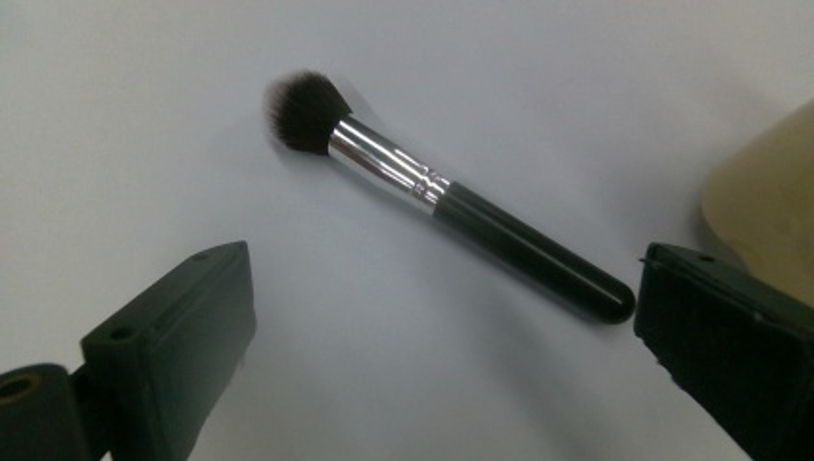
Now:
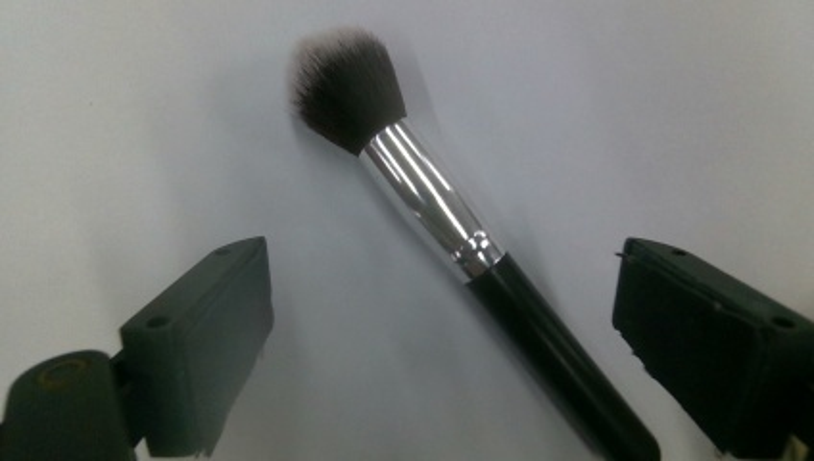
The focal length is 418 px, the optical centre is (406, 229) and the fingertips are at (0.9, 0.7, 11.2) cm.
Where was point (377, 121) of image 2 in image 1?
[332, 119]
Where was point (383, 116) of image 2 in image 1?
[335, 114]
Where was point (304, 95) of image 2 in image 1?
[277, 116]
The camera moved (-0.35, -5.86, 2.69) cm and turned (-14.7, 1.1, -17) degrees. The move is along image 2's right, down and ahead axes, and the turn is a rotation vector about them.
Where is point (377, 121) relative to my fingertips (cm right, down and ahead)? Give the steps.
Same point in image 1: (332, 119)
Lens distortion: small
With the camera's turn undone = (332, 119) rotated by (14.7, -1.1, 17) degrees = (371, -27)
Shift in y = -27 - 121 = -148 px
Pixels from centre = -27 - 229 = -256 px
Depth = (focal length * move down - pixels from centre * move ahead) / shift = (418 * (-5.86) - (-256) * 2.69) / (-148) = (-2449.48 - (-688.64)) / (-148) = -1760.84 / (-148) = 11.9 cm
Right of the camera = (x - centre x) * depth / focal length = (377 - 406) * 11.9 / 418 = -0.8 cm
Down from the camera = (y - centre y) * depth / focal length = (121 - 229) * 11.9 / 418 = -3.1 cm
Offset = (right, down, depth) - fingertips = (-0.8, -3.1, 11.9) - (0.9, 0.7, 11.2) = (-1.7, -3.8, 0.7) cm
Between the fingers? no
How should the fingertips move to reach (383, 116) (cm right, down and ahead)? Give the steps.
Same point in image 1: (335, 114)
Lens distortion: small
With the camera's turn undone = (335, 114) rotated by (14.7, -1.1, 17) degrees = (376, -32)
Shift in y = -32 - 116 = -148 px
Pixels from centre = -32 - 229 = -261 px
Depth = (focal length * move down - pixels from centre * move ahead) / shift = (418 * (-5.86) - (-261) * 2.69) / (-148) = (-2449.48 - (-702.09)) / (-148) = -1747.39 / (-148) = 11.8 cm
Right of the camera = (x - centre x) * depth / focal length = (383 - 406) * 11.8 / 418 = -0.6 cm
Down from the camera = (y - centre y) * depth / focal length = (116 - 229) * 11.8 / 418 = -3.2 cm
Offset = (right, down, depth) - fingertips = (-0.6, -3.2, 11.8) - (0.9, 0.7, 11.2) = (-1.5, -3.9, 0.6) cm
Between the fingers? no
